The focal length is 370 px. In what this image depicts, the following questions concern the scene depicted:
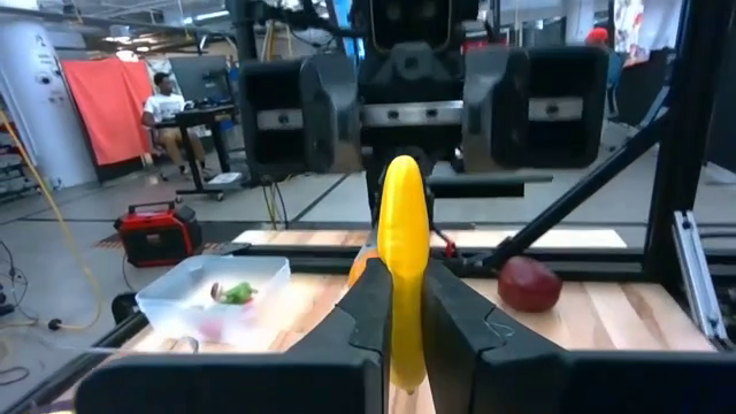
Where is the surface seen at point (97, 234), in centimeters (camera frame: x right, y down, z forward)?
(-268.8, 23.0, 361.6)

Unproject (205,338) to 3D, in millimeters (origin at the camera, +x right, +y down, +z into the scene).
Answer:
(-226, 174, 505)

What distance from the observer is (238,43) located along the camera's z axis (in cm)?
97.4

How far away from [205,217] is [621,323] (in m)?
3.714

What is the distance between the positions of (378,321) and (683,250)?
55.4 centimetres

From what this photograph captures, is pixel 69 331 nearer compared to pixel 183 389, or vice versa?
pixel 183 389

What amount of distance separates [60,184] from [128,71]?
5.713 ft

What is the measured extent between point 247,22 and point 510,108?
3.221ft

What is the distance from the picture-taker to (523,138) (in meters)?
0.173

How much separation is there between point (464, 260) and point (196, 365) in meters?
0.583

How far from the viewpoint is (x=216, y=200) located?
414.2 centimetres

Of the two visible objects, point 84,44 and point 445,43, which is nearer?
point 445,43

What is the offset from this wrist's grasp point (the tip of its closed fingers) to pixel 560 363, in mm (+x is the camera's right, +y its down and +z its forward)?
(10, -3, -70)

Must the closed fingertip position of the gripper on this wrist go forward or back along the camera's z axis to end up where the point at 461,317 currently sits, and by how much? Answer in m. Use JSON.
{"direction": "back", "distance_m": 0.038}

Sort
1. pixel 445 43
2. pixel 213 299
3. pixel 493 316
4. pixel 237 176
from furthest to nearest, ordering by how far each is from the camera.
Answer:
pixel 237 176 → pixel 213 299 → pixel 445 43 → pixel 493 316

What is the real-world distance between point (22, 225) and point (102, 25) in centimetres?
279.4

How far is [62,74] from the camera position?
468.6cm

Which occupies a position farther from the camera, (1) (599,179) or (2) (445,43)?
(1) (599,179)

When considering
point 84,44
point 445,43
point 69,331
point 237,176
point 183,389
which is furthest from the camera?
point 84,44

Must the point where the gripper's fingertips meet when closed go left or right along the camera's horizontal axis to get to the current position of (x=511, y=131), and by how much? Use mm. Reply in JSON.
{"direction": "right", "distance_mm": 54}

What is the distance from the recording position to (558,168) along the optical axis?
191 mm

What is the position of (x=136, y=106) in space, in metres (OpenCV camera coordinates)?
(-3.279, -1.454, 5.149)

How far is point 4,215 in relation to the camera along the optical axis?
14.823 feet

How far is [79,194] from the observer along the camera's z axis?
4.830 meters

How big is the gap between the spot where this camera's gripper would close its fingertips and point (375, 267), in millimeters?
14

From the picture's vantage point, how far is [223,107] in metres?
4.061

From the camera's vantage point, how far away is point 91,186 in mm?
5101
